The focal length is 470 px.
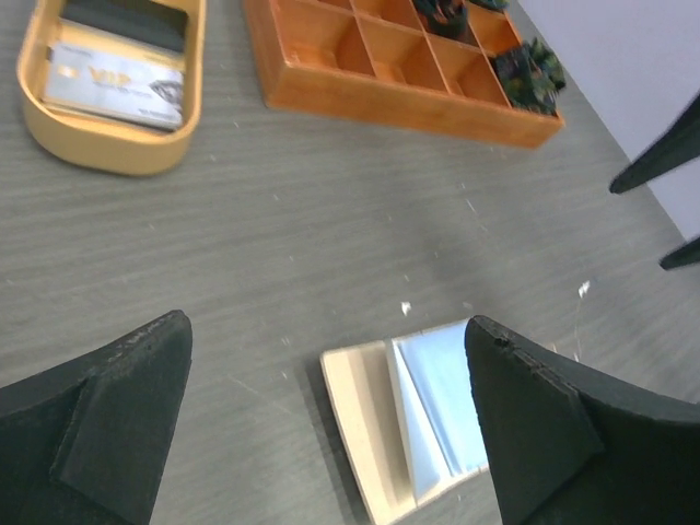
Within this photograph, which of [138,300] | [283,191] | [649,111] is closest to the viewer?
[138,300]

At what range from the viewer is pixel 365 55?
0.424 metres

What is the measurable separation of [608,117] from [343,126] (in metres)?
0.487

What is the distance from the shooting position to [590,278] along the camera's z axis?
504mm

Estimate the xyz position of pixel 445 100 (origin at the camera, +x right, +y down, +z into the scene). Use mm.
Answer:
(90, -153, 447)

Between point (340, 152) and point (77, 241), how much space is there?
0.224 meters

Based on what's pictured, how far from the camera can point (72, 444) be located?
0.080m

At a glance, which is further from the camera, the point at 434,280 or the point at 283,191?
the point at 434,280

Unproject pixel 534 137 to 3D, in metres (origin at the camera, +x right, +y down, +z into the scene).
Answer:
(0.211, -0.143, 0.547)

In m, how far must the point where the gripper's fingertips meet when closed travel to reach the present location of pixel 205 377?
0.153

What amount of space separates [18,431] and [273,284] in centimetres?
25.8

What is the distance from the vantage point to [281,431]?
279mm

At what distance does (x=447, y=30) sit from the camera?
1.603 feet

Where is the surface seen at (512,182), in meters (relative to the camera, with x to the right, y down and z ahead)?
(0.176, -0.087, 0.520)

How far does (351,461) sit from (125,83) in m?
0.294

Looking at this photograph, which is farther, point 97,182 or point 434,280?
point 434,280

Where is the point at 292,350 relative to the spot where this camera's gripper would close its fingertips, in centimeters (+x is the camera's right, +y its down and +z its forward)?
(-3.0, 3.9, 15.8)

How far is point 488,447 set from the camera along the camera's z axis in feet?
0.414

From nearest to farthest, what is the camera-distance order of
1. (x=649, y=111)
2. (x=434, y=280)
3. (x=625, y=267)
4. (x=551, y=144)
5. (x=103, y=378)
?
(x=103, y=378) < (x=434, y=280) < (x=625, y=267) < (x=551, y=144) < (x=649, y=111)

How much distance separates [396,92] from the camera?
1.384 feet

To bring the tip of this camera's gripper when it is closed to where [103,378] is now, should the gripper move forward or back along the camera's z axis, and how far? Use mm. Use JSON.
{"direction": "back", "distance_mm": 59}

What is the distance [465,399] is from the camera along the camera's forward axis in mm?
340

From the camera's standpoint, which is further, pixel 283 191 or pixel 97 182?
pixel 283 191

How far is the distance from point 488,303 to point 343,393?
0.591 ft

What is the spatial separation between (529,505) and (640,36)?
75.9cm

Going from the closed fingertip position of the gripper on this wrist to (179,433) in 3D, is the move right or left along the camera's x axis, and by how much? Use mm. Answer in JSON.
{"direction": "left", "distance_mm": 85}

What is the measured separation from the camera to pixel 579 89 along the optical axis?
72.6 centimetres
